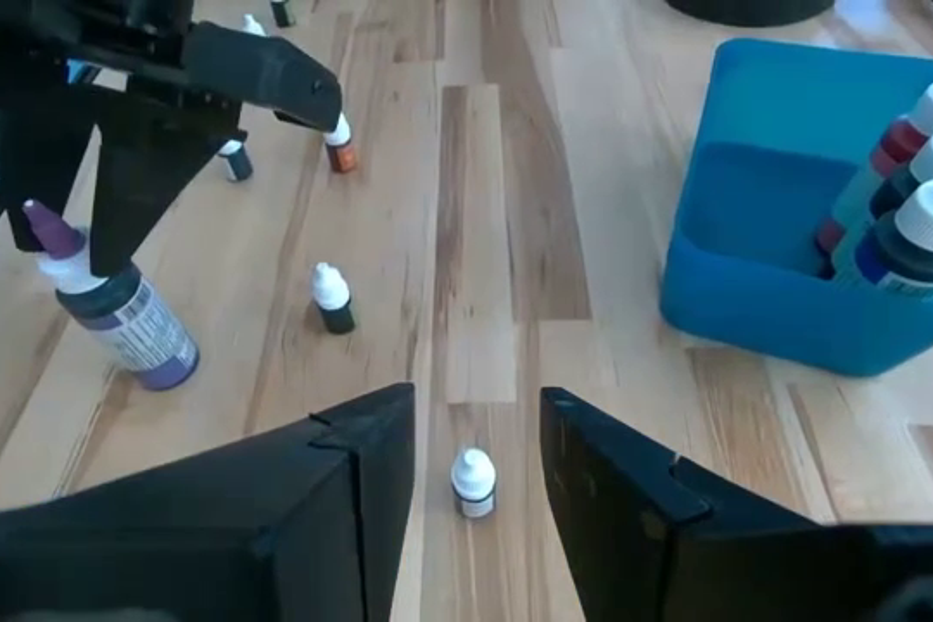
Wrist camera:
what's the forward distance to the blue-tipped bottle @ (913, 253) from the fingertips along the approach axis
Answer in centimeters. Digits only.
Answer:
11.4
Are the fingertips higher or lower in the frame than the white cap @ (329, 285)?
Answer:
lower
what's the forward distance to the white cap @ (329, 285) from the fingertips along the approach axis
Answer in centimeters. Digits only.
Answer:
17.7
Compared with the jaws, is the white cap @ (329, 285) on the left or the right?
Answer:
left
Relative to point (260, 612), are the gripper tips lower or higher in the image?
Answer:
higher
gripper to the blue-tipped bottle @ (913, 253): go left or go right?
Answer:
right
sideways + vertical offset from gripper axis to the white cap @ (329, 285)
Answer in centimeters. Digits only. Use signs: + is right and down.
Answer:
(-6.3, 3.1)
